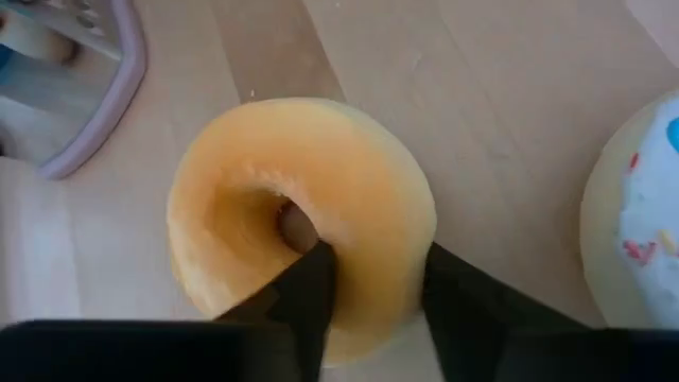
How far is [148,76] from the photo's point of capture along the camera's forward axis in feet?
0.617

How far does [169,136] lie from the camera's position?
0.574 feet

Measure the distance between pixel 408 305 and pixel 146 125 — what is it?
0.166 meters

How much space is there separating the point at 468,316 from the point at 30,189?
0.916ft

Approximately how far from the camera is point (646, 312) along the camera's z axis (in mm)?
72

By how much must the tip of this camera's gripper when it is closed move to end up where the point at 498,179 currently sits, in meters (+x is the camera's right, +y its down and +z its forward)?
(0.040, -0.024, 0.000)

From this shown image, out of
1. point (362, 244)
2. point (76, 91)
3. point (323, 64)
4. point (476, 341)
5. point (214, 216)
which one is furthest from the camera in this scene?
point (76, 91)

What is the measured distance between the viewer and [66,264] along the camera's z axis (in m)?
0.198

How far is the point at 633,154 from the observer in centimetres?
7.3

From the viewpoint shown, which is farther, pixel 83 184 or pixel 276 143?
pixel 83 184

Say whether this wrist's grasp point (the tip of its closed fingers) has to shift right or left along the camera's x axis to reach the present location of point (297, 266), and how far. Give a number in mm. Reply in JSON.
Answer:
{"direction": "left", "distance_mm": 21}

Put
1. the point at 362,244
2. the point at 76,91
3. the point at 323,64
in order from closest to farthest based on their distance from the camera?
the point at 362,244 < the point at 323,64 < the point at 76,91

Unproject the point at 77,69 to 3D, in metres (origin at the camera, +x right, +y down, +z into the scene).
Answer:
(-0.144, -0.068, 0.184)

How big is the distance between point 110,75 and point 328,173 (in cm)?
17.0

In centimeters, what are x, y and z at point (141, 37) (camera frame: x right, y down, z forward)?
(-11.5, -9.0, 19.4)

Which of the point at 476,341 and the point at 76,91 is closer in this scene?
the point at 476,341

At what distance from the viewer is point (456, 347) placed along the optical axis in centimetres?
7.6

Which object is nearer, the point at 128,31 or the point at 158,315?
the point at 158,315

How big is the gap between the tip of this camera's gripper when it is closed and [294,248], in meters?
0.033

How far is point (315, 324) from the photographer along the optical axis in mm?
72

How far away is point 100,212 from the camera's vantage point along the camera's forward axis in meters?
0.191

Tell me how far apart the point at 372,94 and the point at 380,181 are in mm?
50

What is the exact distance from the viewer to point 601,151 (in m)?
0.099

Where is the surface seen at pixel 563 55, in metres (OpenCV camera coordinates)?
(0.069, -0.043, 0.106)

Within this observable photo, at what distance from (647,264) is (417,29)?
0.331 feet

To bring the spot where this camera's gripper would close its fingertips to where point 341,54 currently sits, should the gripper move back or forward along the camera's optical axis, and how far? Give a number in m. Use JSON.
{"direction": "forward", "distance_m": 0.029}

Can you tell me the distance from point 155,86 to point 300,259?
0.152 meters
